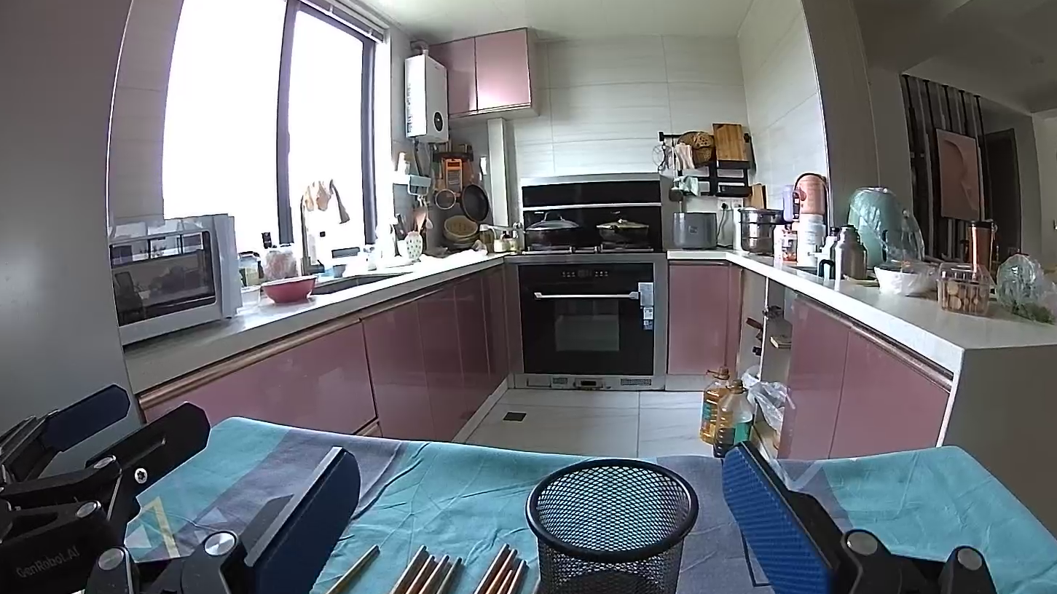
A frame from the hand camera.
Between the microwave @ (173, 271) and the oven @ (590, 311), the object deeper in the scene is the oven.
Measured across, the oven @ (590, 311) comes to 0.79 meters.
